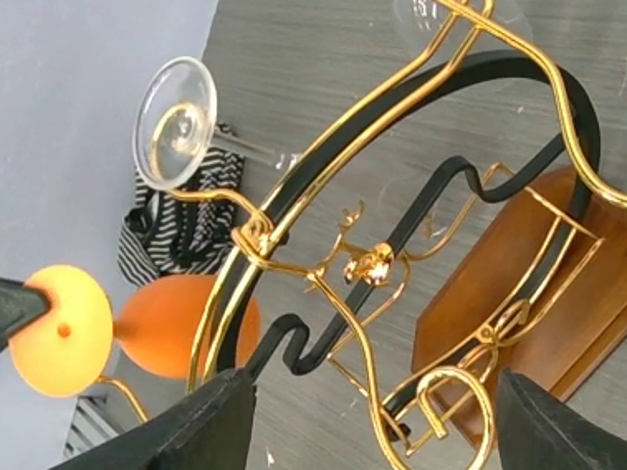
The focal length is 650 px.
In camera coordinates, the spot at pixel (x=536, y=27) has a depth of 53 centimeters.
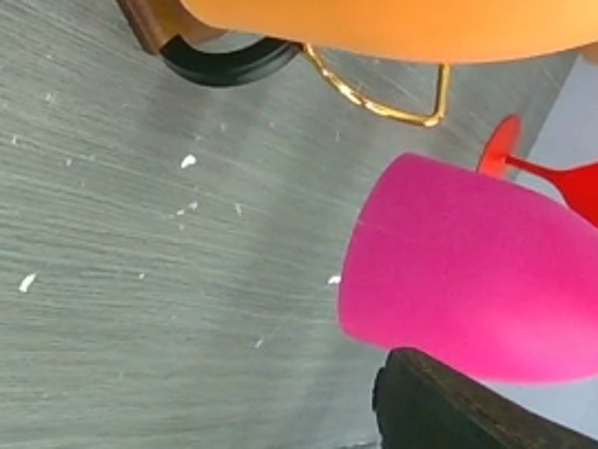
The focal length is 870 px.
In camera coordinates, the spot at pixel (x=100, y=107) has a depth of 37 centimeters.
